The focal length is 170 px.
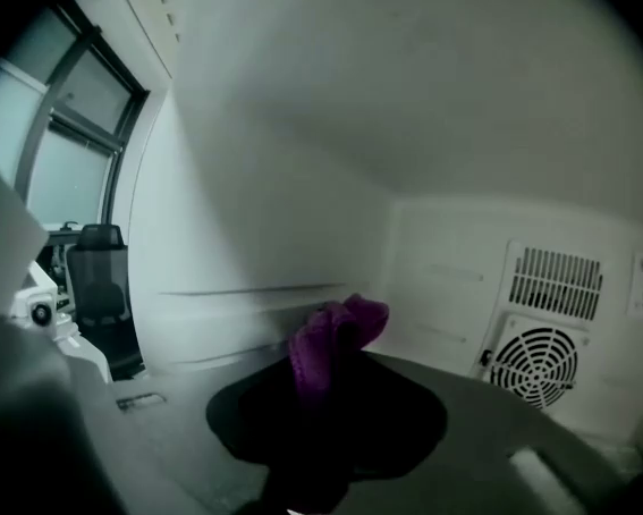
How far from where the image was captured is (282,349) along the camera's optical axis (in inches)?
4.85

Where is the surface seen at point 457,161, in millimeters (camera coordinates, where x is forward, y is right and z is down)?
(85, 88, -64)

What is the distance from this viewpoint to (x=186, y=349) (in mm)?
74

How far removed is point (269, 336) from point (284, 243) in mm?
63

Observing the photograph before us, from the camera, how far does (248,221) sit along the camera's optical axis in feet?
0.291

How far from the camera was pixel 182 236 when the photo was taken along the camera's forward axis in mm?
69

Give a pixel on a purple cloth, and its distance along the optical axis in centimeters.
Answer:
[336,334], 8.4 centimeters

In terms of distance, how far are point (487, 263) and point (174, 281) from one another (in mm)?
217

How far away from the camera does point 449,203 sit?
0.133 meters

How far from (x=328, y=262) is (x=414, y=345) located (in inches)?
5.01

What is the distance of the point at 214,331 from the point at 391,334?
0.552 feet

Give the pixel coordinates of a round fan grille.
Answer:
(540, 364)

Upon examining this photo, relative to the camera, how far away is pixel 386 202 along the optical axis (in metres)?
0.169

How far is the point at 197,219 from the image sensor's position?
0.239 feet

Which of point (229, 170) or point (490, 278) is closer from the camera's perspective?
point (229, 170)

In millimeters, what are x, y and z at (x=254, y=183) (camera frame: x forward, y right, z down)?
(86, -36, -40)

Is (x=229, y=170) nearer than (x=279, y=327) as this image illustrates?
Yes

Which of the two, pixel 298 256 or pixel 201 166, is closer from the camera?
pixel 201 166

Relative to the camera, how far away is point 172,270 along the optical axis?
69 millimetres
